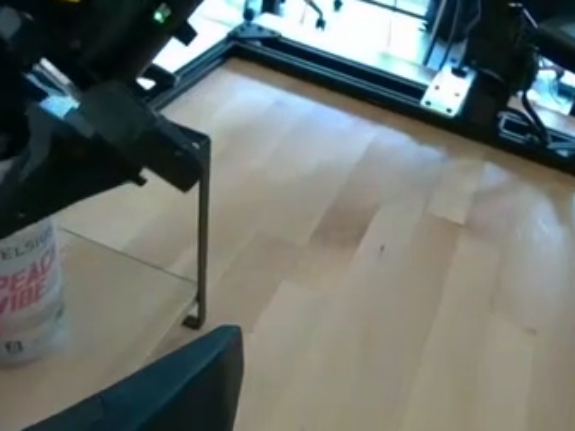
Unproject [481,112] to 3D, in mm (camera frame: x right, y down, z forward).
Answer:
(260, -138, 727)

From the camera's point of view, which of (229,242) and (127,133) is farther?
(229,242)

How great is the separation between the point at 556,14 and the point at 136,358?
0.972 m

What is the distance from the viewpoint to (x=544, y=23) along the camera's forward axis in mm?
955

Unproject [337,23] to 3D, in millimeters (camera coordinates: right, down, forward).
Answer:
(286, -1057, 3124)

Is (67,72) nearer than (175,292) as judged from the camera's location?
Yes

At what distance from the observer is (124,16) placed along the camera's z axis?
271 mm

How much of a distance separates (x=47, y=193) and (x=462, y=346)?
352 mm

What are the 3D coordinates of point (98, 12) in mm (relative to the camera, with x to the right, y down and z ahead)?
(-85, -92, 271)

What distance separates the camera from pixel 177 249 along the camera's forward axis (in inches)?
20.56

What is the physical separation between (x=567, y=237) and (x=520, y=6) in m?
0.265

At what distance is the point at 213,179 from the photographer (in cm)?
60.8

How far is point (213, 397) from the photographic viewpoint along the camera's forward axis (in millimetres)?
91

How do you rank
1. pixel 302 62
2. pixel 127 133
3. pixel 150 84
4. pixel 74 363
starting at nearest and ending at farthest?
pixel 127 133, pixel 74 363, pixel 150 84, pixel 302 62

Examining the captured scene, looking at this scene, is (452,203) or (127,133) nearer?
(127,133)

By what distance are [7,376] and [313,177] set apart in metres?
0.367

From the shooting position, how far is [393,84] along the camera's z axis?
803 millimetres

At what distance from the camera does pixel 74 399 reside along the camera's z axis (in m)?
0.355

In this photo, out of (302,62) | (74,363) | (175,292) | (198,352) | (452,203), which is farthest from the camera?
(302,62)

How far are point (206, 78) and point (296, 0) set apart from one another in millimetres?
2664

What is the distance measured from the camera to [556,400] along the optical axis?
1.429 ft

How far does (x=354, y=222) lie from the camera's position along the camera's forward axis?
0.581 meters

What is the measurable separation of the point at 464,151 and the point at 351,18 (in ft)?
8.876
